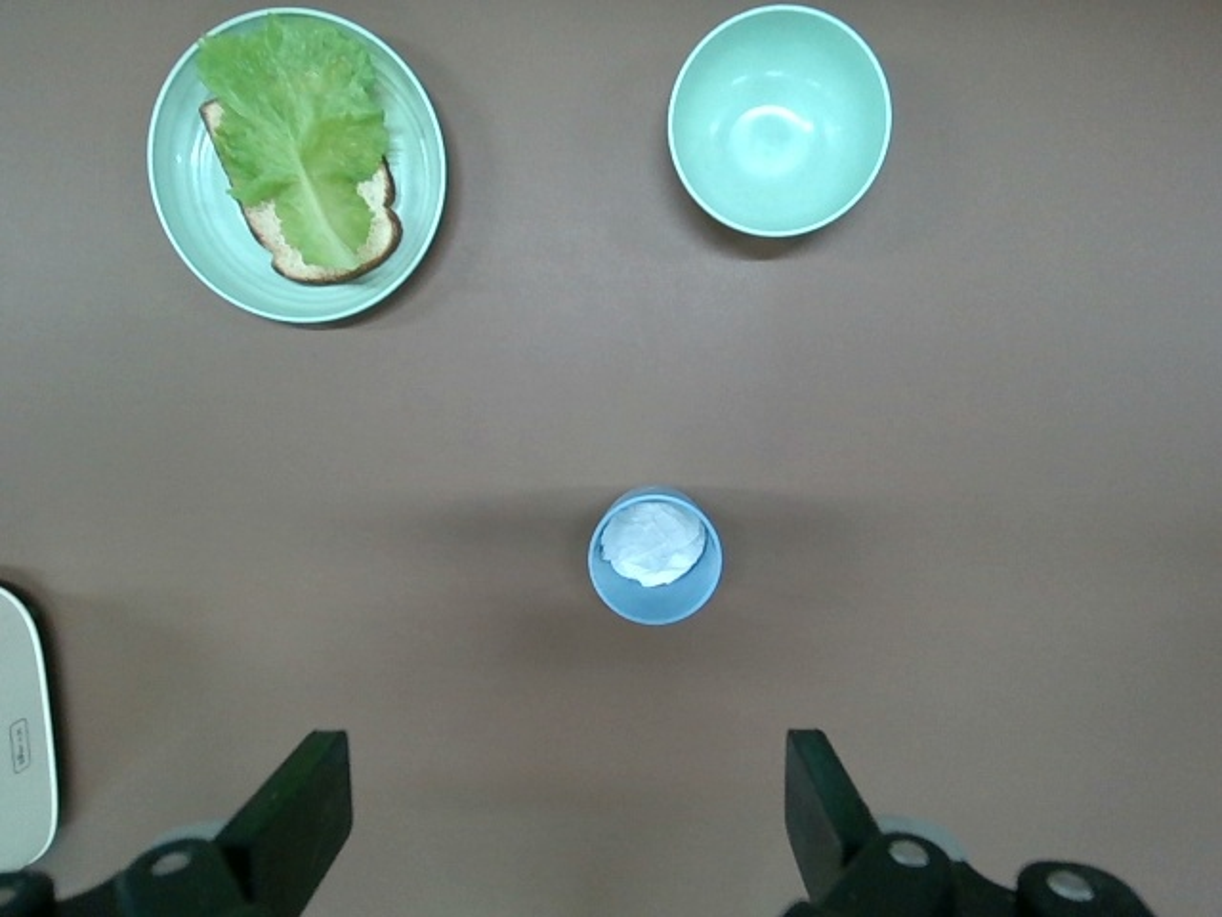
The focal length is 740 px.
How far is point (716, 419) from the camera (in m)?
0.532
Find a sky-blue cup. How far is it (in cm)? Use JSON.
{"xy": [638, 602], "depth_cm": 48.0}
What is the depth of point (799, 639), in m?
0.556
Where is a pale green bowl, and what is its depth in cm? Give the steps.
Pixel: (778, 125)
Edges: (669, 121), (890, 121)
Apparent size = 890 - 669 = 221 px
True size ≈ 13.5 cm
Depth = focal length * true size / apparent size = 740 * 13.5 / 221 = 45.2 cm
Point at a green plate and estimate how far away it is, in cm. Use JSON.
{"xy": [201, 218], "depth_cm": 50.7}
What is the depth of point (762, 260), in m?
0.514
